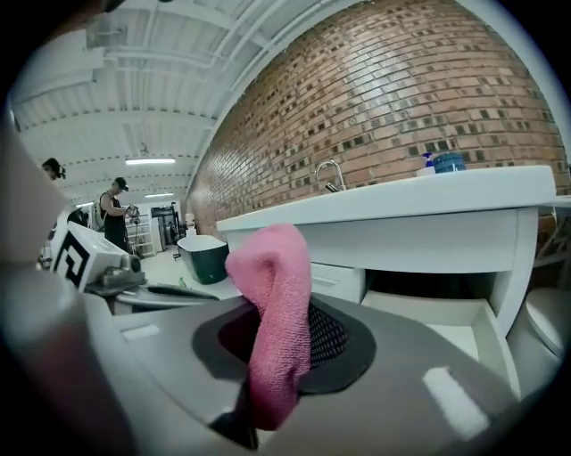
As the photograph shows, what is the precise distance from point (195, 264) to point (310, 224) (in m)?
1.946

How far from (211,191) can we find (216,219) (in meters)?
0.577

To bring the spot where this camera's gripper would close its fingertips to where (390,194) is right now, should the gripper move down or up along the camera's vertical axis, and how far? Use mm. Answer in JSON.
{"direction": "up", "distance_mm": 96}

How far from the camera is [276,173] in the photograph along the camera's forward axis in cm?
103.5

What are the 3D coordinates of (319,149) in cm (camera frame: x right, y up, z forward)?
(19.5, 46.8, 73.6)

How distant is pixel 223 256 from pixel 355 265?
1977 millimetres

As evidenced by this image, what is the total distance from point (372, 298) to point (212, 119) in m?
3.302

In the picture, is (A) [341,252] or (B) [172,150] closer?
(A) [341,252]

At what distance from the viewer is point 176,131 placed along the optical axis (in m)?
2.069

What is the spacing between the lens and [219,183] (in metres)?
1.986

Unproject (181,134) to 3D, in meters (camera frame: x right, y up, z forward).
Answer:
(-2.416, 2.087, 2.228)

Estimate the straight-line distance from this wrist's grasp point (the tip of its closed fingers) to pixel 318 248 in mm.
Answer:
202

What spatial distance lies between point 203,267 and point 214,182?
1464 millimetres

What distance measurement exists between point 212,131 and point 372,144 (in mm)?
2828

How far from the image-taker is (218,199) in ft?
6.858

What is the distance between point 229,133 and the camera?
1.572 metres

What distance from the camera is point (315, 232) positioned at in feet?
0.959

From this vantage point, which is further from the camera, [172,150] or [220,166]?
[172,150]

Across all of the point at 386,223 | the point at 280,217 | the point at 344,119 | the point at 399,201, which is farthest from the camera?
the point at 344,119

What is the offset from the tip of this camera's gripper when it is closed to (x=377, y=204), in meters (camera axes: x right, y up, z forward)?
(0.134, 0.084, 0.061)

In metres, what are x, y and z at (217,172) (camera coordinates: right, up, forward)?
(-1.182, 0.909, 2.018)

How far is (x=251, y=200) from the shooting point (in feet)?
4.411

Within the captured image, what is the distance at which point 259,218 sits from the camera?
0.366 metres

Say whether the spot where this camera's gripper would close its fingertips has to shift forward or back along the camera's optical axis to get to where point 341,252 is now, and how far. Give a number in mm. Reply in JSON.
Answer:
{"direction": "forward", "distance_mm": 150}

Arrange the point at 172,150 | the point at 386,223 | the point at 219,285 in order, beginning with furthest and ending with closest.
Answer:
the point at 172,150 → the point at 219,285 → the point at 386,223

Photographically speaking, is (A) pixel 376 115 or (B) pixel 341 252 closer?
(B) pixel 341 252

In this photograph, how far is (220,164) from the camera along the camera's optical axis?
187.4 cm
